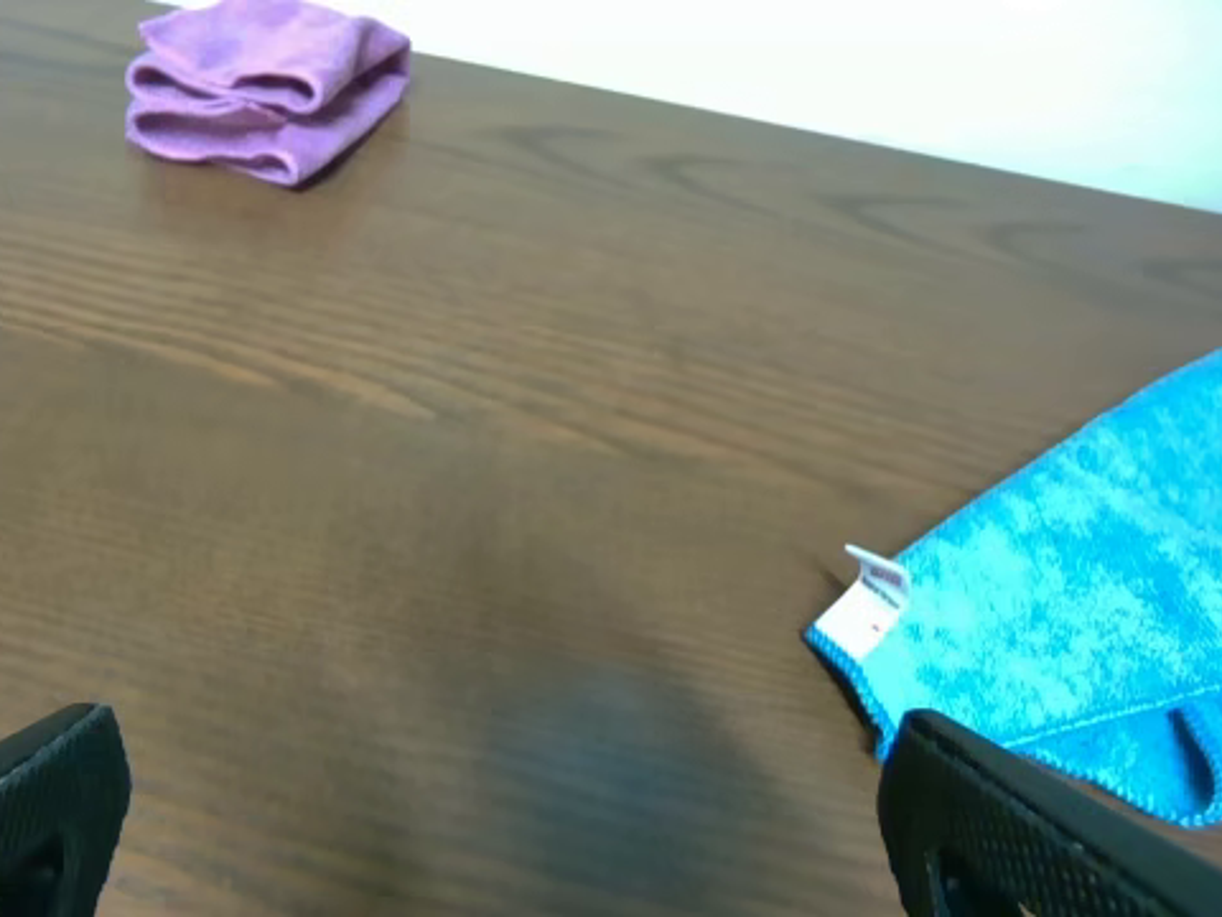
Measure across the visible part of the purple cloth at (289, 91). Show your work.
Real size ~ 13.1 cm
Edges: (138, 57), (386, 114)
Size in the image = sqrt((386 - 138)**2 + (114 - 57)**2) = 254 px
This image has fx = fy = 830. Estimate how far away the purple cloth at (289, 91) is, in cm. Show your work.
Depth = focal length * real size / size in the image = 830 * 13.1 / 254 = 42.8 cm
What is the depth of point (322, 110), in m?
0.427
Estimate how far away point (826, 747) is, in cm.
24.9
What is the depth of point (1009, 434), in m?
0.367
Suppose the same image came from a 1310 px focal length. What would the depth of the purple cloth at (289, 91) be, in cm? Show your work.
Depth = focal length * real size / size in the image = 1310 * 13.1 / 254 = 67.6 cm
